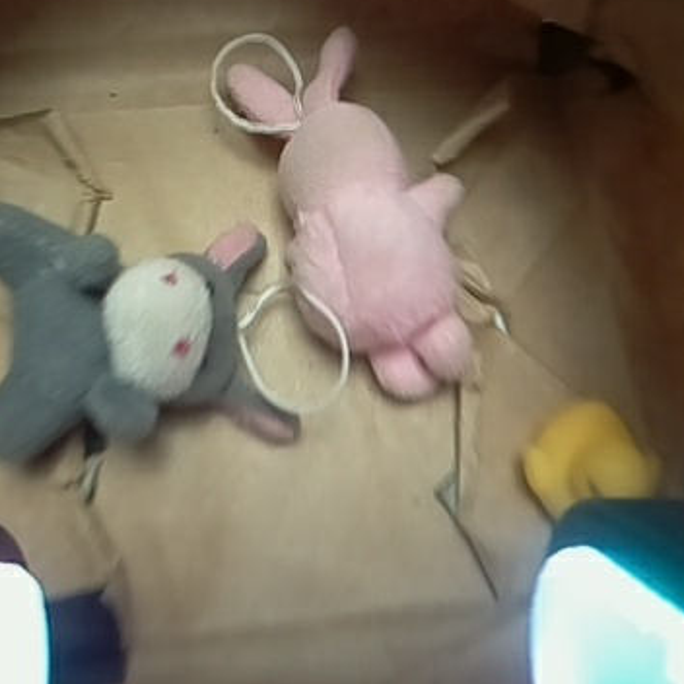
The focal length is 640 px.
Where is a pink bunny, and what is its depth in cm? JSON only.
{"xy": [368, 249], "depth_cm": 16.6}
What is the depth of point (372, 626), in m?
0.17
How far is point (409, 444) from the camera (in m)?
0.18
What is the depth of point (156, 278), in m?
0.15
